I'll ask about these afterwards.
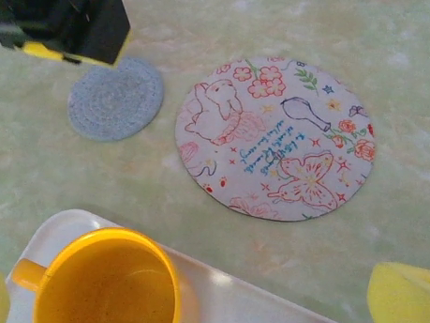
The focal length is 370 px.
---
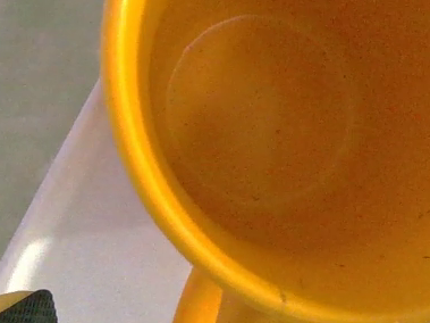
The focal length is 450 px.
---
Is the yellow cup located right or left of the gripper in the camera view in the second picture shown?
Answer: Right
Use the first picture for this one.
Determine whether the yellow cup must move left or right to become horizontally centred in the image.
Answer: Right
